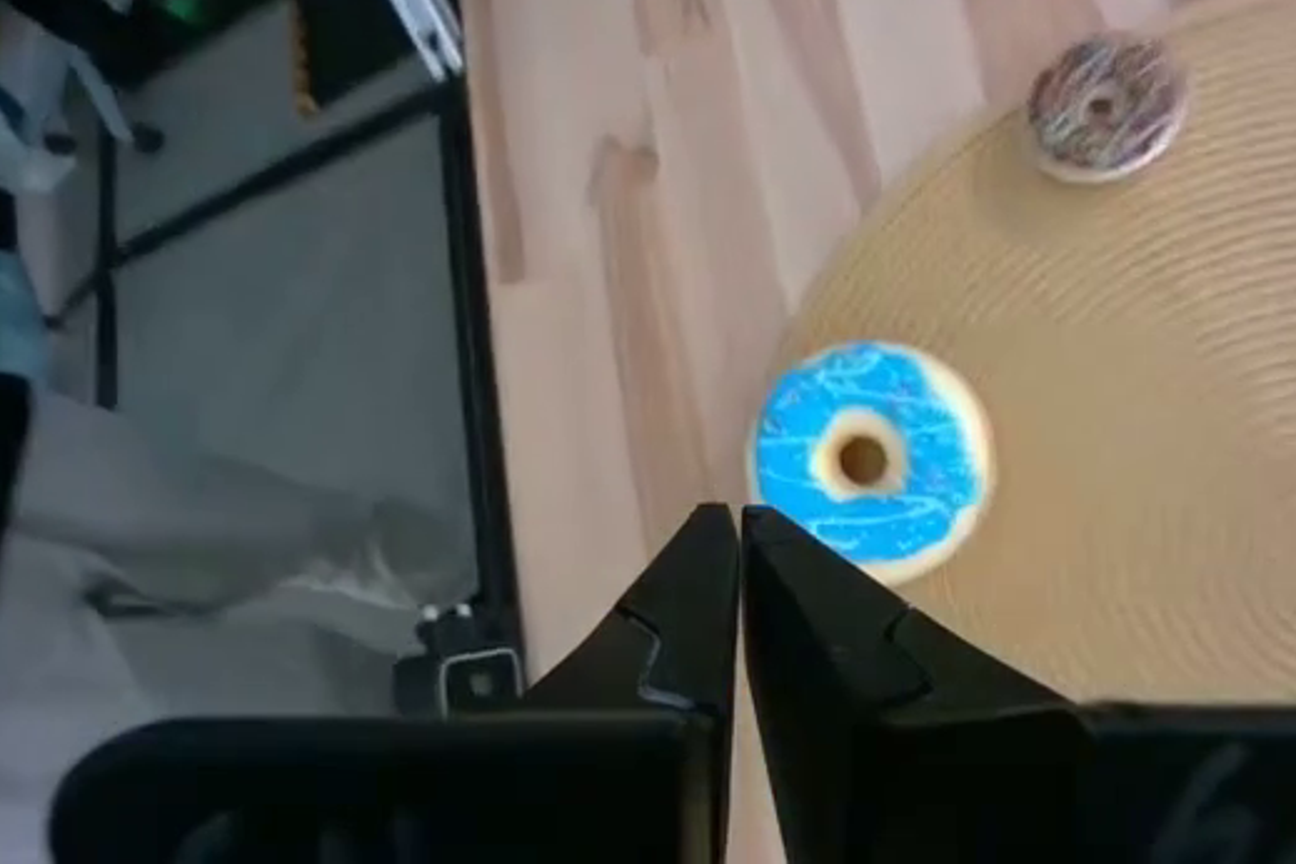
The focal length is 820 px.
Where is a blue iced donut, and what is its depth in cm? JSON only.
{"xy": [867, 448], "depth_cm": 27.5}
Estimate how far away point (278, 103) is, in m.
1.805
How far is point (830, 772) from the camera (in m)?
0.068
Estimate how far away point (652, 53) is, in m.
0.367
